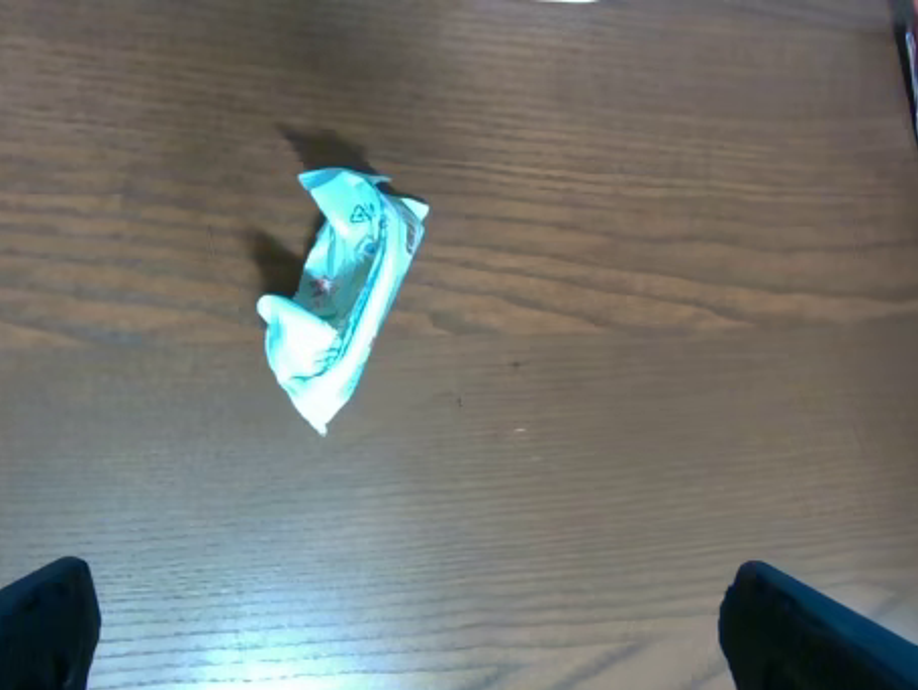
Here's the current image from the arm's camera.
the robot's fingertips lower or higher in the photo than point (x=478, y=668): Higher.
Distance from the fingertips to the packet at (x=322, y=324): 20 centimeters.
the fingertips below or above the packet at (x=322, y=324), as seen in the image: Below.
